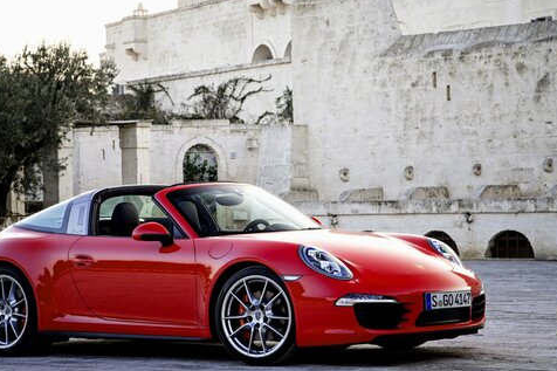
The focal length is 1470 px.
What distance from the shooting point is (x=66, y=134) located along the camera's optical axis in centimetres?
3933

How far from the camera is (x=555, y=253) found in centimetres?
2930

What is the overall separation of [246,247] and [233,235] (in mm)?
339

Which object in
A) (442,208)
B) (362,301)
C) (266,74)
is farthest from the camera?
(266,74)

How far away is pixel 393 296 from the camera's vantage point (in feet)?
29.0

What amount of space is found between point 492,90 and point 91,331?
2476 cm

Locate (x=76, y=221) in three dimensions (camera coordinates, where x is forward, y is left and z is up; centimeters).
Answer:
(1026, 141, -25)

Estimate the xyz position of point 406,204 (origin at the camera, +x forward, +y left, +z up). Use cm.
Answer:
(3208, -280, -41)

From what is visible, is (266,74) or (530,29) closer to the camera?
(530,29)

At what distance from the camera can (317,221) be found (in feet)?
34.0

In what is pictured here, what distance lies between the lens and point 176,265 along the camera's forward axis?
947 centimetres

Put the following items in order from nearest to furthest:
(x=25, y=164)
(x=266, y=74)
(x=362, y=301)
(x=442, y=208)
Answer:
(x=362, y=301), (x=442, y=208), (x=25, y=164), (x=266, y=74)

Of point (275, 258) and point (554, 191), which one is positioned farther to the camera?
point (554, 191)

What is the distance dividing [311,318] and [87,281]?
1.86m

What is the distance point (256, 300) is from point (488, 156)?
2555 cm

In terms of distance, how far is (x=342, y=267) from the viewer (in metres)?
8.97

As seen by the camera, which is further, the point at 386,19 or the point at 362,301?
the point at 386,19

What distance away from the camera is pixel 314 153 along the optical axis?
37.9 m

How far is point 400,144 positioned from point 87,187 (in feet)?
60.5

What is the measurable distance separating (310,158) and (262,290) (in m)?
29.0

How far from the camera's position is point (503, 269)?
23.6 metres

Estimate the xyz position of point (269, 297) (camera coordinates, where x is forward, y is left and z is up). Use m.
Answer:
(9.05, 0.05, -0.69)

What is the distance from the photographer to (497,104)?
3371 cm
